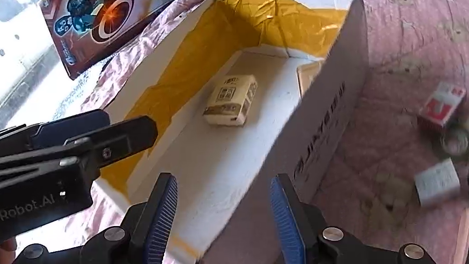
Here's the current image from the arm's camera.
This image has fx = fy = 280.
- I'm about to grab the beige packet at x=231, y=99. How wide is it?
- 5.8 cm
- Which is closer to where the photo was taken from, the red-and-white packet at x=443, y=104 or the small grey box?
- the small grey box
